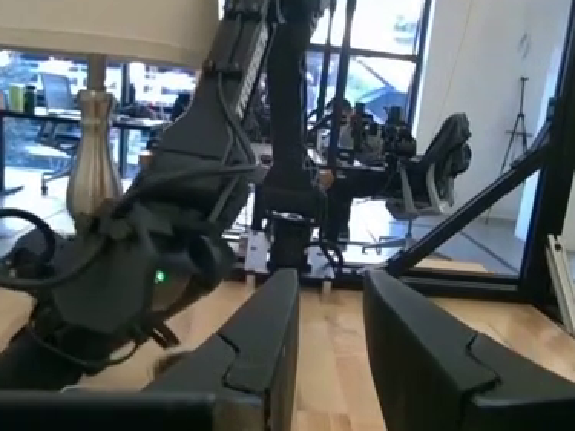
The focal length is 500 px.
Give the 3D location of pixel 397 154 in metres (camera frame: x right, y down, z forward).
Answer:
(0.465, -0.259, 2.091)

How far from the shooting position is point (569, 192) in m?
0.698

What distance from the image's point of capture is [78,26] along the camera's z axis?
0.391 m

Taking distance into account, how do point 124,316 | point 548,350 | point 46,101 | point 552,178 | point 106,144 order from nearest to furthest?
point 124,316
point 106,144
point 548,350
point 552,178
point 46,101

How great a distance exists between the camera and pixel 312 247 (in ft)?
2.637

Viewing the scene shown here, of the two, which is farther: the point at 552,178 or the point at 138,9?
the point at 552,178

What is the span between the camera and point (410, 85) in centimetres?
416.9

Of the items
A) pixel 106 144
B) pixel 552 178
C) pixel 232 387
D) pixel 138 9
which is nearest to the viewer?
pixel 232 387

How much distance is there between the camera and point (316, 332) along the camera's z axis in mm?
578

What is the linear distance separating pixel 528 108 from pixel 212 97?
4.323m

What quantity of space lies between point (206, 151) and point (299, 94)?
0.234 metres

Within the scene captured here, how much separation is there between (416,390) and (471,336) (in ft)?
0.038

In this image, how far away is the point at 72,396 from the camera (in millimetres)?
36

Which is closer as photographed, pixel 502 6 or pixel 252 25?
pixel 252 25

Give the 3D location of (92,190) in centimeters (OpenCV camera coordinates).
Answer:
(-20.8, -2.6, 52.9)

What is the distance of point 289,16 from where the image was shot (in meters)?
0.508

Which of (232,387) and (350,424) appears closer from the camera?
(232,387)

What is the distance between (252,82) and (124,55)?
107 mm

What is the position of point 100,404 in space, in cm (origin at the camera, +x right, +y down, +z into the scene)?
(-1.3, 1.3, 3.5)

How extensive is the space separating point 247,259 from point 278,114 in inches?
9.34

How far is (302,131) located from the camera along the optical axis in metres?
0.620

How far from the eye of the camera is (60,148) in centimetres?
414.9

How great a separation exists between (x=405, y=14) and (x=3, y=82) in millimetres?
3287
